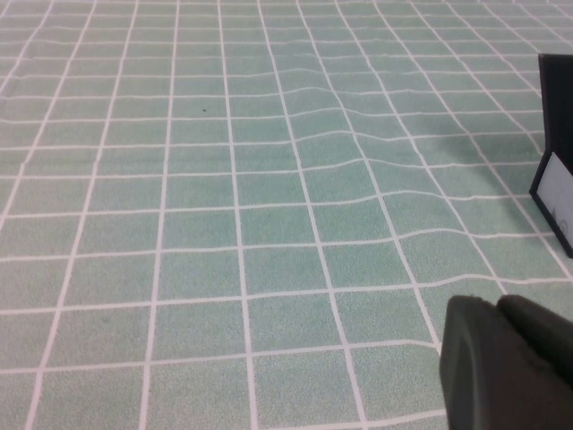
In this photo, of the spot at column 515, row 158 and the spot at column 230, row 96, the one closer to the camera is the spot at column 515, row 158.
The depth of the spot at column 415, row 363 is 270 mm.
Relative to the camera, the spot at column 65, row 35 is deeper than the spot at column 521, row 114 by 106 mm.
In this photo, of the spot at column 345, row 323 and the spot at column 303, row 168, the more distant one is the spot at column 303, row 168.
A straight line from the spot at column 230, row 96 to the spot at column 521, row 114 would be 246 mm long.
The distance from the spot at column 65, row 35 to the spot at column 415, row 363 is 487 mm.
